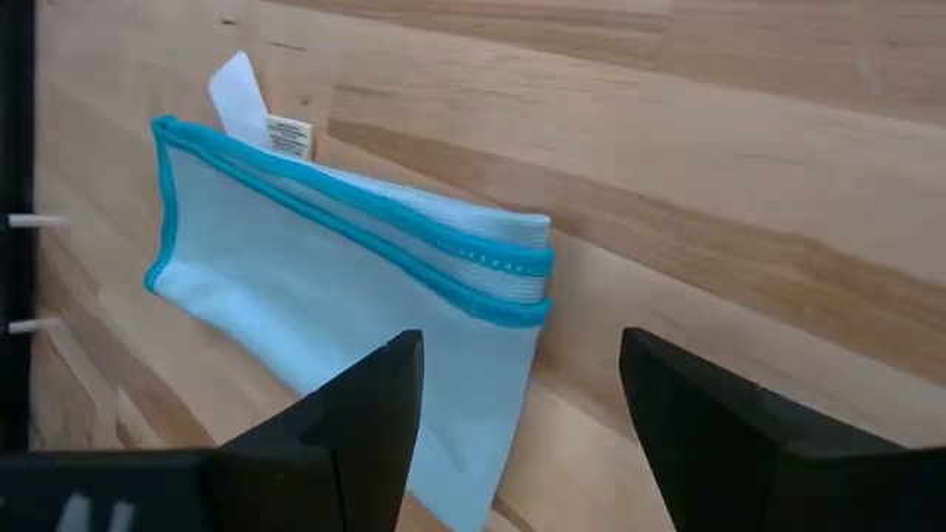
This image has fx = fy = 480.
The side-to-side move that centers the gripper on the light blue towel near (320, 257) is 74 mm to the left.
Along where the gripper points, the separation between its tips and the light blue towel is 81 mm.
